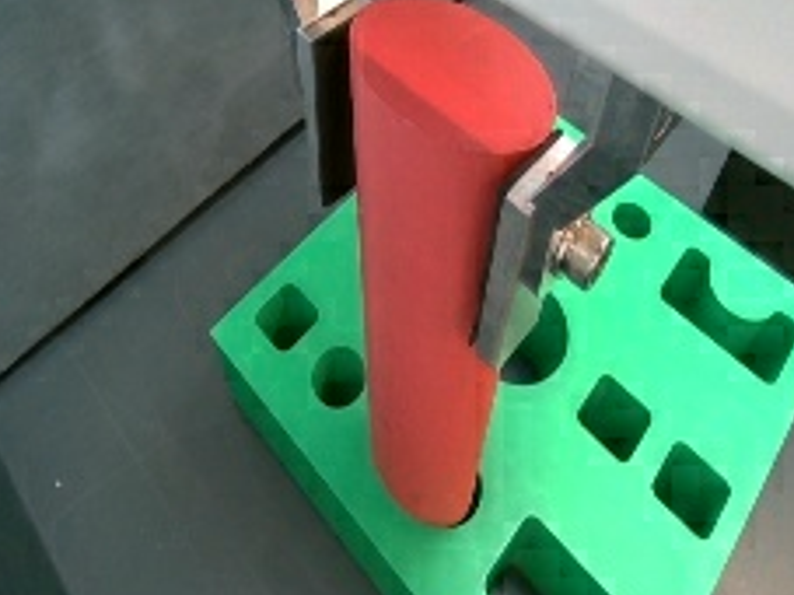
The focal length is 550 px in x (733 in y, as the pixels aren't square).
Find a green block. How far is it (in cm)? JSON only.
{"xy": [641, 425], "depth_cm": 26.3}
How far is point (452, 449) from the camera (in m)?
0.188
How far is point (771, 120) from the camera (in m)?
0.062
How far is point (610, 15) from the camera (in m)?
0.068
